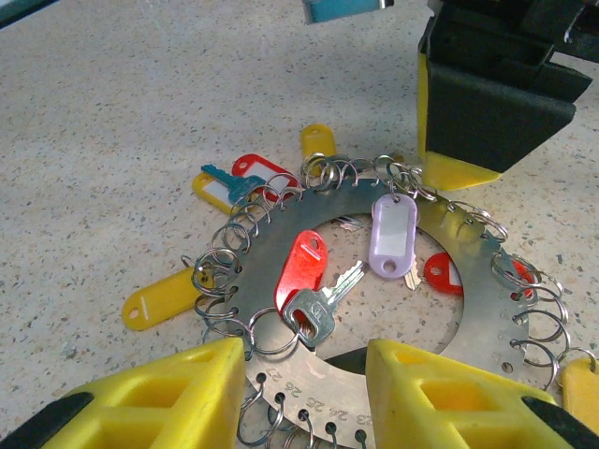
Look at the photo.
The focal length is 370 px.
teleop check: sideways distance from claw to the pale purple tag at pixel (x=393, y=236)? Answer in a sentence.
The left-right offset of the pale purple tag at pixel (x=393, y=236) with respect to the end effector is 0.045 meters to the right.
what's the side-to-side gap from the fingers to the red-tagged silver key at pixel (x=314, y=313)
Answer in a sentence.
Lining my fingers up with the red-tagged silver key at pixel (x=314, y=313) takes a sideways move of 0.004 meters to the right.
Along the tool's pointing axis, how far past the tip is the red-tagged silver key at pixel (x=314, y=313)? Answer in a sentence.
Ignoring sideways offset, the red-tagged silver key at pixel (x=314, y=313) is ahead of the fingertips along the tool axis by 0.062 meters.
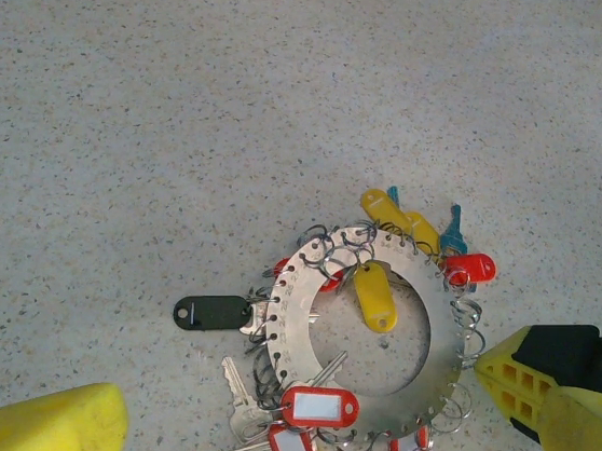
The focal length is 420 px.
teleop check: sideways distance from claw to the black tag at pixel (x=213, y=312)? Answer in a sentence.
The left-right offset of the black tag at pixel (x=213, y=312) with respect to the end effector is 0.076 meters to the left.
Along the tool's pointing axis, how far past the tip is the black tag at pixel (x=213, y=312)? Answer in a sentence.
Ignoring sideways offset, the black tag at pixel (x=213, y=312) is ahead of the fingertips along the tool axis by 0.154 meters.
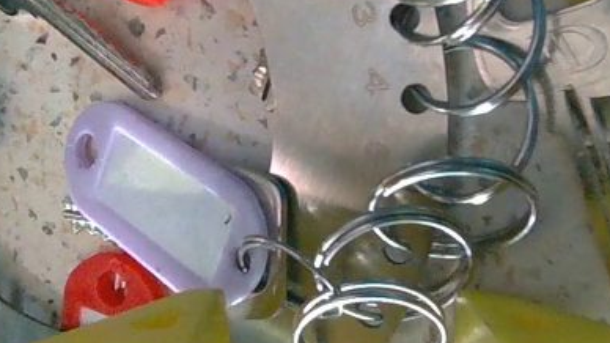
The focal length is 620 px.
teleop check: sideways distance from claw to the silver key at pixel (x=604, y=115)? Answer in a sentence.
The left-right offset of the silver key at pixel (x=604, y=115) with respect to the end effector is 0.035 meters to the right.
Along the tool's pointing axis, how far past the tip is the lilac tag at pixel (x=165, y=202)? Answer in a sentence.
Ignoring sideways offset, the lilac tag at pixel (x=165, y=202) is ahead of the fingertips along the tool axis by 0.016 meters.
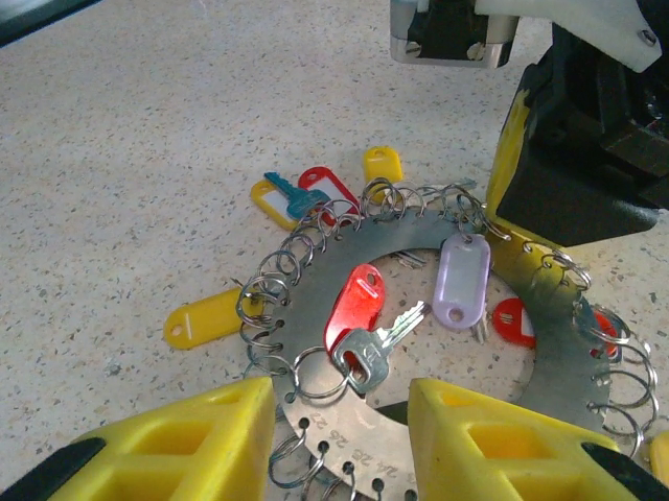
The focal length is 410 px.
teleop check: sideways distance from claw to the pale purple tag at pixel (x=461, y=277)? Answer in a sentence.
The left-right offset of the pale purple tag at pixel (x=461, y=277) with respect to the end effector is 0.056 meters to the right.
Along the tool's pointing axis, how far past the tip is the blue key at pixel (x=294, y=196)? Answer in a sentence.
Ignoring sideways offset, the blue key at pixel (x=294, y=196) is ahead of the fingertips along the tool axis by 0.156 meters.
